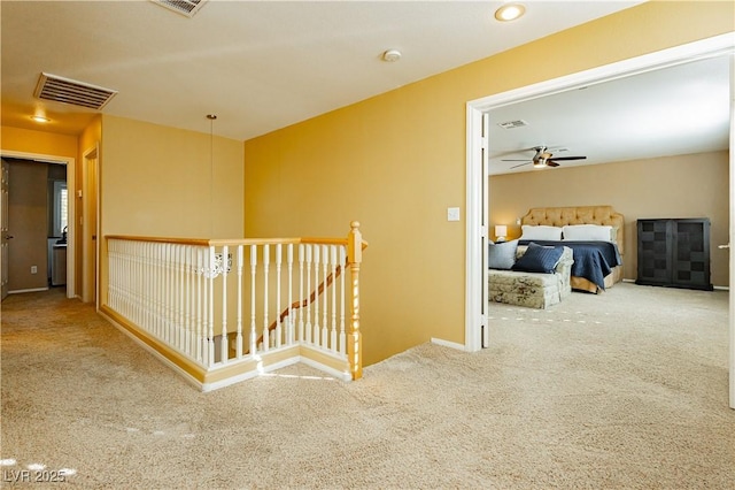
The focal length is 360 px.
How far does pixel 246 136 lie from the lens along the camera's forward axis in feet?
16.8

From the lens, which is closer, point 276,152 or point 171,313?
point 171,313

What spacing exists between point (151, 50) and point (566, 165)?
7.43m

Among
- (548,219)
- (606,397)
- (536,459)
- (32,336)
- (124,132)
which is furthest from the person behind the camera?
(548,219)

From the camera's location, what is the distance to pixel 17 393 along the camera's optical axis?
83.9 inches

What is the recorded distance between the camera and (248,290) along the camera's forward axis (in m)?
5.29

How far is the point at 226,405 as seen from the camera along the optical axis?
203 cm

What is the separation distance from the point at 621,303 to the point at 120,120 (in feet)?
22.3

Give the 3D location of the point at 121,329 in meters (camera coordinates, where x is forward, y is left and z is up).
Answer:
(3.50, 2.39, -0.82)

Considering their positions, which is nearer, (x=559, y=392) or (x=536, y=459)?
(x=536, y=459)

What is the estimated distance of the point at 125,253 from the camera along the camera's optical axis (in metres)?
3.65

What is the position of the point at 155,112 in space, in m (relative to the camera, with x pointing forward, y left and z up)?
(4.07, 2.39, 1.50)

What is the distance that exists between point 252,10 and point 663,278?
7.48 m

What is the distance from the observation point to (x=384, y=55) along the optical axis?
2.77 m

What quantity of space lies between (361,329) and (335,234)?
1.10 m

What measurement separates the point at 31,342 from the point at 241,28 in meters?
3.13

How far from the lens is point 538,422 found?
1843 mm

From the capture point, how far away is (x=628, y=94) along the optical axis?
3719 millimetres

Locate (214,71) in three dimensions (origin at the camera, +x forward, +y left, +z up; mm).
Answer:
(3062, 1302, 1467)

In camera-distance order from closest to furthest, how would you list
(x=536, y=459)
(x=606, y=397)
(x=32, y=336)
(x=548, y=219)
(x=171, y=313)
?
(x=536, y=459)
(x=606, y=397)
(x=171, y=313)
(x=32, y=336)
(x=548, y=219)

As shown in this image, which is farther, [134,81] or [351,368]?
[134,81]

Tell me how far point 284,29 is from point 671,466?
10.3 ft

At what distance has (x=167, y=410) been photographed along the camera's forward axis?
1986mm
